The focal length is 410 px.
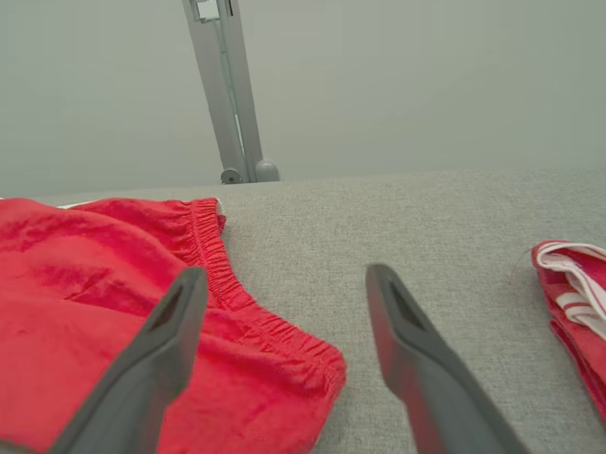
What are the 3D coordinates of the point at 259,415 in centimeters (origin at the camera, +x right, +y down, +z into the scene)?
(-1.8, 8.0, 16.7)

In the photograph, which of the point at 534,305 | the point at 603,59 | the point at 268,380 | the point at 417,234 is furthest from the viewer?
the point at 603,59

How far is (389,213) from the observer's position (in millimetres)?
313

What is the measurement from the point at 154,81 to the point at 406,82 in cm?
36.6

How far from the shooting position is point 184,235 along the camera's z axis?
0.265 metres

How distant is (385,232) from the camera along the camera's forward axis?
0.293 metres

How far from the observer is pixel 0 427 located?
0.551 ft

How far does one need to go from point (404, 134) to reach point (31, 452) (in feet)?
1.930

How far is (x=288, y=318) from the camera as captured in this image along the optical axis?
229mm

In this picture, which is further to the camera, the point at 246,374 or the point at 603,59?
the point at 603,59

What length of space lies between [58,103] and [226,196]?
0.447 m

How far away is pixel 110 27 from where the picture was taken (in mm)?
554

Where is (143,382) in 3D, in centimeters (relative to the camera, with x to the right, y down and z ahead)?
(-2.9, 2.8, 7.0)

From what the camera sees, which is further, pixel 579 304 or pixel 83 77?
pixel 83 77

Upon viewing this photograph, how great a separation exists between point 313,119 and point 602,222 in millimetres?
423

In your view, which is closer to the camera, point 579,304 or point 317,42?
point 579,304

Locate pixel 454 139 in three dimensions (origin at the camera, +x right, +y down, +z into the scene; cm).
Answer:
(22.3, -12.9, 62.7)

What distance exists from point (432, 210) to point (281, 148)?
0.396 m

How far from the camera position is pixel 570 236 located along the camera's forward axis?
0.278 m

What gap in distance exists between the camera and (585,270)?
0.213 metres

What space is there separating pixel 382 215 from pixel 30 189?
0.709 meters

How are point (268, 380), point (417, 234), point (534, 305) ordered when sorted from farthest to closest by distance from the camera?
point (417, 234) → point (534, 305) → point (268, 380)

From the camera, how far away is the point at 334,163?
679 millimetres
